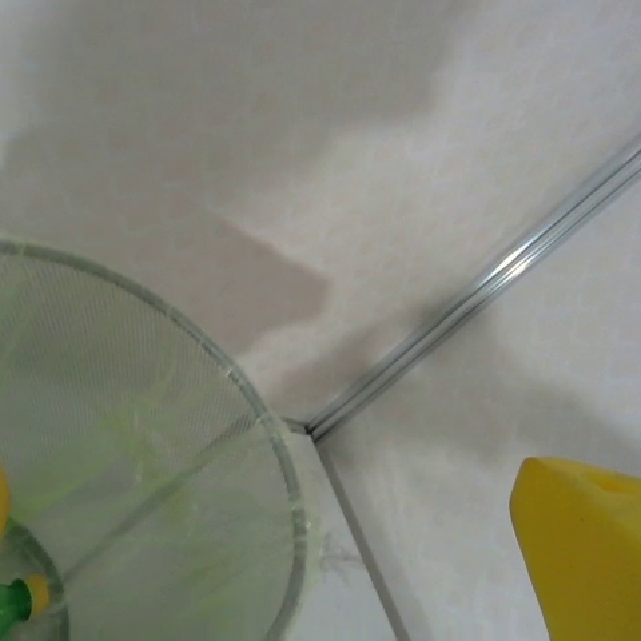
With depth held fixed, what translation aligns the gripper with the green-labelled bottle (centimeters)? 18.3cm to the left, 30.2cm down
How far does the hand have to reach forward to get level with the green-labelled bottle (centimeters)? roughly 15.8cm
